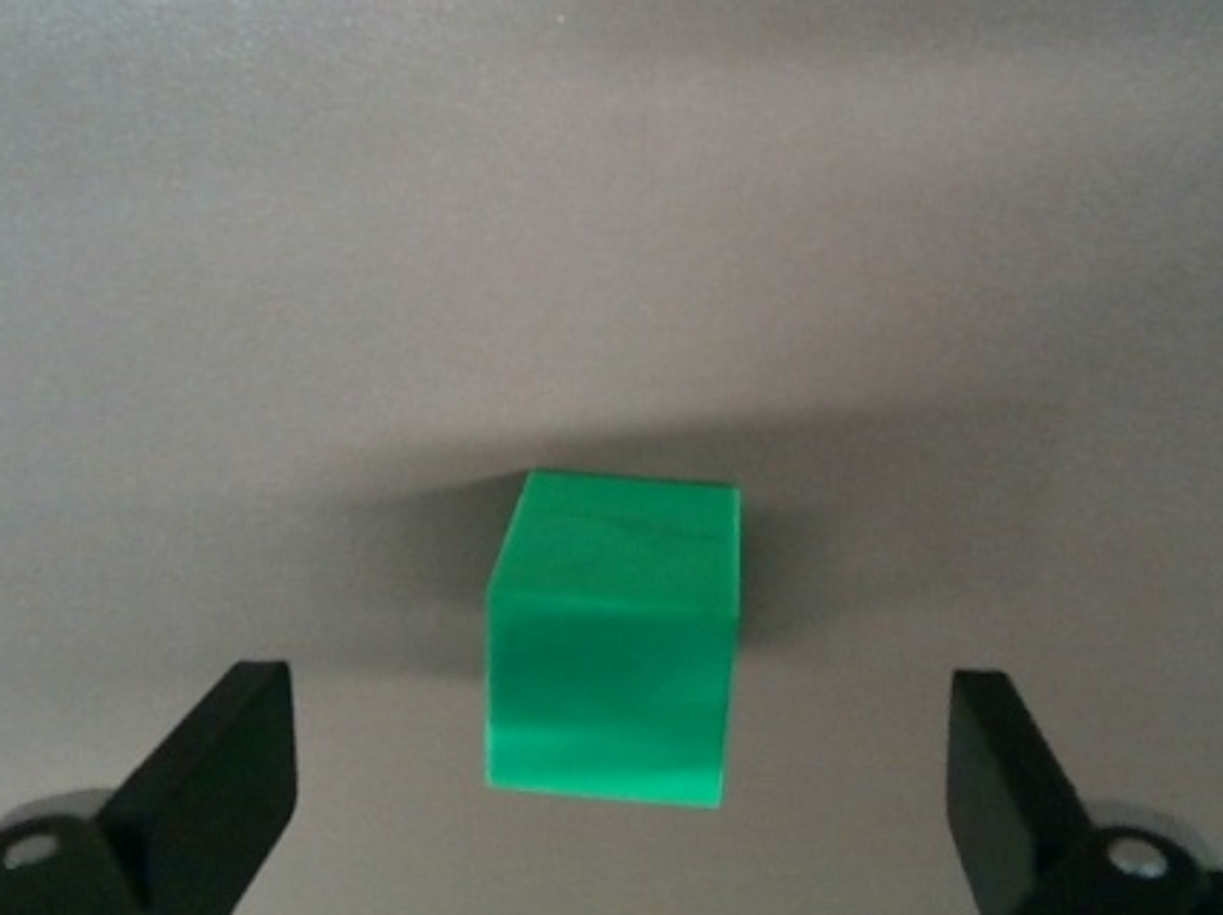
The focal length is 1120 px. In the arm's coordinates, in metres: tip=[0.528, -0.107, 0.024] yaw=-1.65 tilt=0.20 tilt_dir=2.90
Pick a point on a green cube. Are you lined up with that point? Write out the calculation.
Green cube: at (614, 634)
Going straight down, the gripper lands at: (623, 738)
Gap right in the picture ≈ 0.001 m
Gap up in the picture ≈ 0.025 m
Picture right, in the arm's axes = (cos(yaw), sin(yaw)) = (cos(-1.65), sin(-1.65)) = (-0.079, -0.997)
Picture up, in the arm's axes = (-sin(yaw), cos(yaw)) = (0.997, -0.079)
Move = gap right × picture right + gap up × picture up = 0.001 × (-0.079, -0.997) + 0.025 × (0.997, -0.079) = (0.025, -0.003) m
New position = tip + move = (0.528, -0.107) + (0.025, -0.003) = (0.553, -0.110) m
Length of the move = √(0.025² + (-0.003)²) = 0.025 m
Lined up (within 0.02 m)? 0.025 ≥ 0.02, so no
